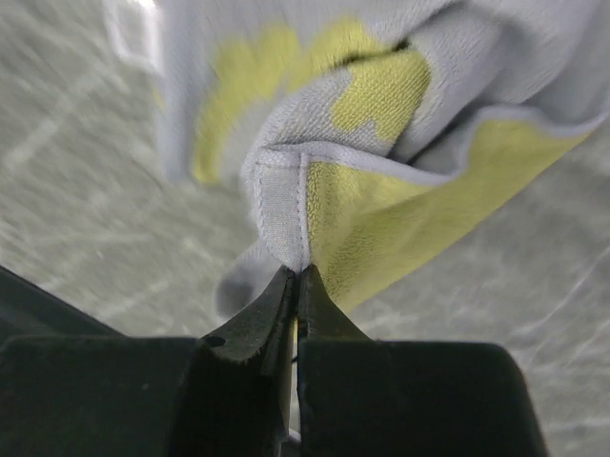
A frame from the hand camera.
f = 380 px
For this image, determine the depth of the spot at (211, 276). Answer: 26.9 centimetres
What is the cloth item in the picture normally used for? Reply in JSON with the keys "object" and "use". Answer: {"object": "towel", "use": "drying or wiping things"}
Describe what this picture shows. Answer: A black gripper is pinching the edge of a crumpled grey-and-yellow towel above a grey, marbled surface.
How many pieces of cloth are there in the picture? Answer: One
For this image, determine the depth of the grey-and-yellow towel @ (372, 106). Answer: 13.1 centimetres
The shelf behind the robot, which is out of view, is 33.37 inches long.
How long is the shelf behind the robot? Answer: 33.37 inches
